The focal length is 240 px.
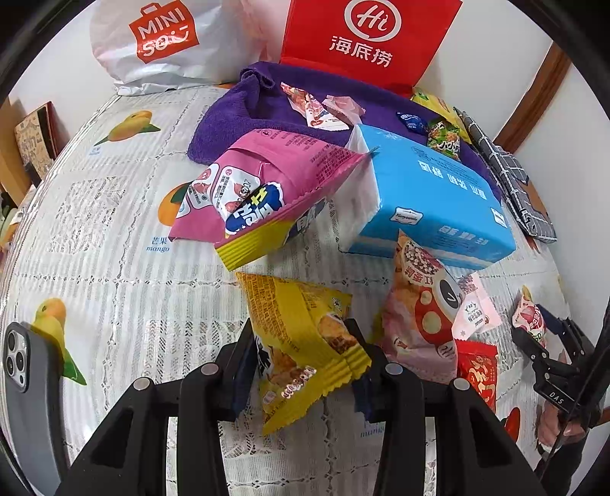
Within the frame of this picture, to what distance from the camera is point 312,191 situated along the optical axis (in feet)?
0.334

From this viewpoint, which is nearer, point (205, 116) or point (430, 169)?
point (430, 169)

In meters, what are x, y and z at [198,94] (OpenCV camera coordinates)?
(-0.136, -0.224, 0.227)

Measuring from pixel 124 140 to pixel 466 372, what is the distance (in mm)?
357

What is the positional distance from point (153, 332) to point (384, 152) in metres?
0.174

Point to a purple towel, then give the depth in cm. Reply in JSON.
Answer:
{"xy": [244, 115], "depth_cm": 15.8}

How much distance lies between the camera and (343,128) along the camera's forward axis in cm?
19.8

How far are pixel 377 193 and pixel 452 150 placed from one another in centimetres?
24.4

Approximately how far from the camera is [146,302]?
0.114 m

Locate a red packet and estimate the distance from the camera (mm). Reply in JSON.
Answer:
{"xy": [479, 368], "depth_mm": 108}

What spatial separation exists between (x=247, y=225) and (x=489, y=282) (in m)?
0.239

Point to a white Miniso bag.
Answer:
(160, 42)

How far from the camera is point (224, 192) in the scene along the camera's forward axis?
104 millimetres

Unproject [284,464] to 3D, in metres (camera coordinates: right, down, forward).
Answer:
(-0.008, 0.102, 0.087)

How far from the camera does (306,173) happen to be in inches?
4.04

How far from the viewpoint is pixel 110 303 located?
0.351ft

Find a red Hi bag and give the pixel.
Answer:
(366, 38)

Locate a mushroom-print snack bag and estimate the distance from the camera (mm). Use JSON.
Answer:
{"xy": [419, 317], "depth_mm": 95}

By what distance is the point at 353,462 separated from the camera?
9.3 cm

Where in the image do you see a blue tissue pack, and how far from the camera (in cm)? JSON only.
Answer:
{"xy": [431, 198], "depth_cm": 12.1}

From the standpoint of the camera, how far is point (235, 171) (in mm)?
102

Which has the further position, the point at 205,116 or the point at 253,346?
the point at 205,116
